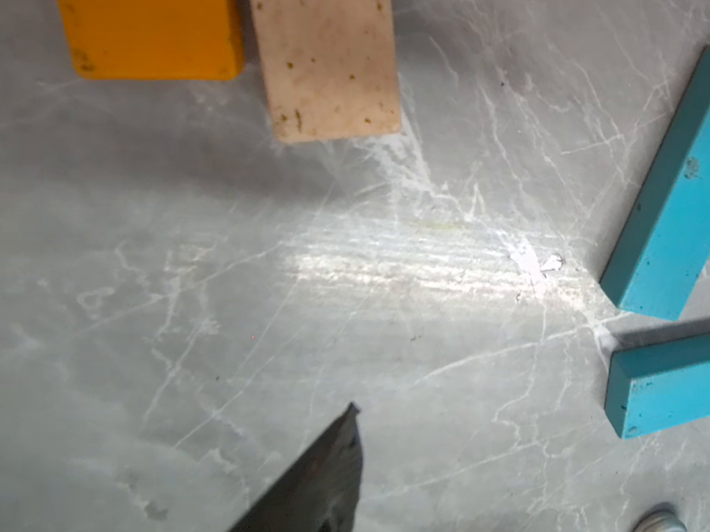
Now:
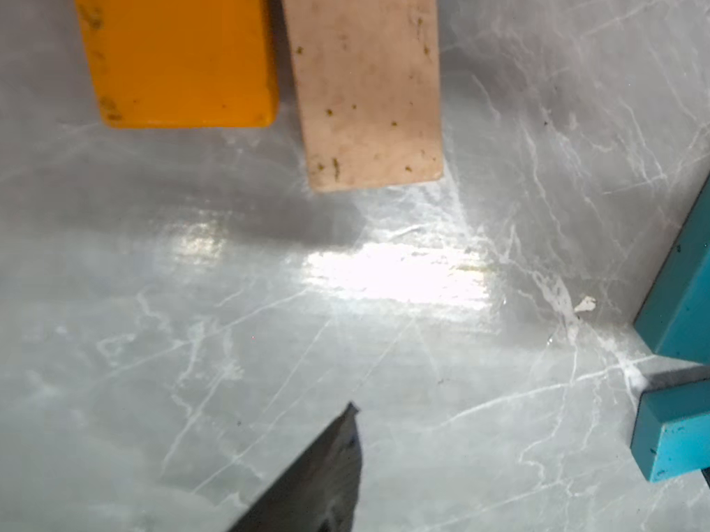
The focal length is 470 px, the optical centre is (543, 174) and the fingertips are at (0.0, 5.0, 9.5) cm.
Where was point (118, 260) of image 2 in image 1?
[96, 214]
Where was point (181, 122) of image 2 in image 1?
[150, 74]
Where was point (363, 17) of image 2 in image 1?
out of view
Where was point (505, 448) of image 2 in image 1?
[480, 407]
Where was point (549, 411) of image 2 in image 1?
[521, 370]
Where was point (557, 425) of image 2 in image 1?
[530, 384]
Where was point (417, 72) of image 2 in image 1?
[372, 27]
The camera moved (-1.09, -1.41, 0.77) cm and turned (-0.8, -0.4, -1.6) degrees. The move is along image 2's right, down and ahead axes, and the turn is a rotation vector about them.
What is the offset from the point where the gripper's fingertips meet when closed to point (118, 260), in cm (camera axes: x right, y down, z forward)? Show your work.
Same point in image 1: (96, 214)
Lens distortion: small
Without the rotation = (96, 214) rotated by (0.8, 0.4, 1.6) degrees = (102, 195)
Disparity in y = 195 - 260 = -65 px
Pixels from centre = 195 - 174 = 21 px
Depth = (focal length * move down - pixels from centre * move ahead) / disparity = (470 * (-1.41) - 21 * 0.77) / (-65) = (-662.7 - 16.17) / (-65) = -678.87 / (-65) = 10.4 cm
Right of the camera = (x - centre x) * depth / focal length = (118 - 543) * 10.4 / 470 = -9.4 cm
Down from the camera = (y - centre y) * depth / focal length = (260 - 174) * 10.4 / 470 = 1.9 cm
From the fingertips = (right, down, depth) - fingertips = (-9.4, 1.9, 10.4) - (0.0, 5.0, 9.5) = (-9.4, -3.1, 0.9) cm
Is that point where the fingertips would close? no
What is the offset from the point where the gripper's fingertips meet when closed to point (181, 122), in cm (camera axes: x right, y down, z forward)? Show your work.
Same point in image 1: (150, 74)
Lens distortion: small
Without the rotation = (150, 74) rotated by (0.8, 0.4, 1.6) degrees = (157, 57)
Disparity in y = 57 - 122 = -65 px
Pixels from centre = 57 - 174 = -117 px
Depth = (focal length * move down - pixels from centre * move ahead) / disparity = (470 * (-1.41) - (-117) * 0.77) / (-65) = (-662.7 - (-90.09)) / (-65) = -572.61 / (-65) = 8.8 cm
Right of the camera = (x - centre x) * depth / focal length = (181 - 543) * 8.8 / 470 = -6.8 cm
Down from the camera = (y - centre y) * depth / focal length = (122 - 174) * 8.8 / 470 = -1.0 cm
From the fingertips = (right, down, depth) - fingertips = (-6.8, -1.0, 8.8) - (0.0, 5.0, 9.5) = (-6.8, -6.0, -0.7) cm
Is that point where the fingertips would close? no
